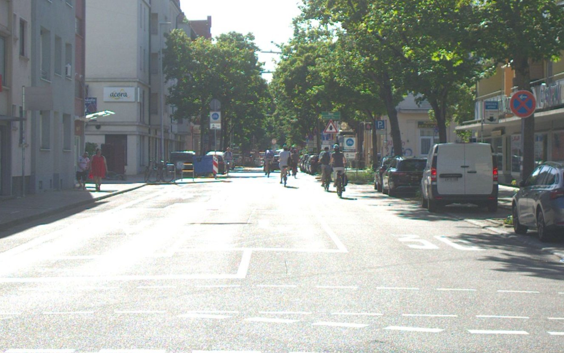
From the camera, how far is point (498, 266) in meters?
21.5

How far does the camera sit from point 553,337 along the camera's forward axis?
12.6m

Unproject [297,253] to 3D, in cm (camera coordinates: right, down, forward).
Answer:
(23, 118, 2252)

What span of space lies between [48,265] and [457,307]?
7.83 metres

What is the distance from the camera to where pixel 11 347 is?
11367 millimetres

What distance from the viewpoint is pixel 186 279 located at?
1807cm

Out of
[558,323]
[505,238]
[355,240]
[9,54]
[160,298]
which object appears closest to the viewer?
[558,323]

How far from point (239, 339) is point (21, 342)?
5.83 ft

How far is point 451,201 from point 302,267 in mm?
20222

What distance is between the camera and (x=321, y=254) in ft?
73.3

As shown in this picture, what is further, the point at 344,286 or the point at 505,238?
the point at 505,238

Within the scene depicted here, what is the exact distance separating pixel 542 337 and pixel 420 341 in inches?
48.0

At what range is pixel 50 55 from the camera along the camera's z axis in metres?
49.7

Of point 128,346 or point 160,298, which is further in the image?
point 160,298

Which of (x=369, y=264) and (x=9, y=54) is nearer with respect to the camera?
(x=369, y=264)

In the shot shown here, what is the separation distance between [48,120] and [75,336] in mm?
38005

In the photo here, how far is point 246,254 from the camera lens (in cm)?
2206

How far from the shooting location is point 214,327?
13.0m

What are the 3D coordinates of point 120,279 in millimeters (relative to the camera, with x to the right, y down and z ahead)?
(-2037, 1287, 18294)

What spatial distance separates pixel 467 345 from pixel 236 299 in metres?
4.29

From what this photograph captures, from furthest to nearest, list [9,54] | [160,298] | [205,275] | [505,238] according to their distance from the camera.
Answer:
[9,54]
[505,238]
[205,275]
[160,298]

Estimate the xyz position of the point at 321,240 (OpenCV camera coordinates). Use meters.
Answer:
(0.70, 1.13, 26.06)

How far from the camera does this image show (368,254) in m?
22.6
